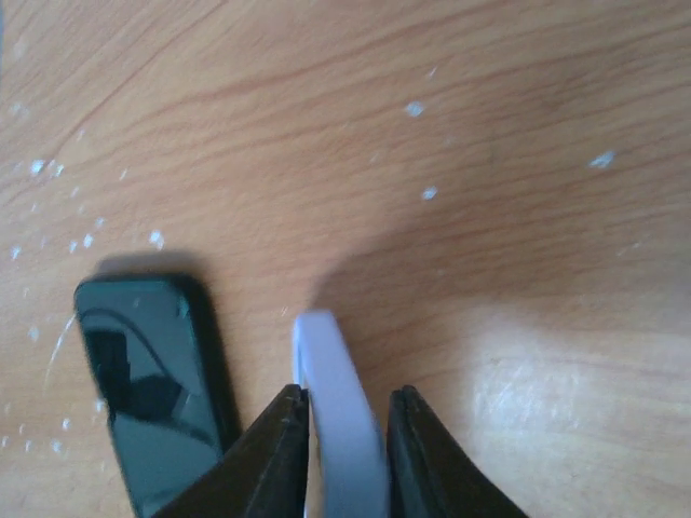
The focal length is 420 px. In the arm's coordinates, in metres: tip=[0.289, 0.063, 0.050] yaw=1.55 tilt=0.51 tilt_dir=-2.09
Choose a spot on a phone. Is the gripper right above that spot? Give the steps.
Phone: at (149, 329)
Spot straight below the gripper: (351, 400)
Error right in the image: about -0.102 m
Error up in the image: about -0.012 m (measured in the arm's xy plane; from this camera angle, the point appears above the landing spot)
Image right, in the arm's axes = (cos(yaw), sin(yaw)) = (cos(1.55), sin(1.55)) = (0.021, 1.000)
Image up, in the arm's axes = (-sin(yaw), cos(yaw)) = (-1.000, 0.021)
Move = error right * image right + error up * image up = -0.102 * (0.021, 1.000) + (-0.012) * (-1.000, 0.021) = (0.010, -0.102) m
Goal = tip + move = (0.289, 0.063) + (0.010, -0.102) = (0.299, -0.039) m
Distance to move = sqrt(0.010^2 + (-0.102)^2) = 0.102 m
Lined up (within 0.02 m)? 0.102 >= 0.02, so no
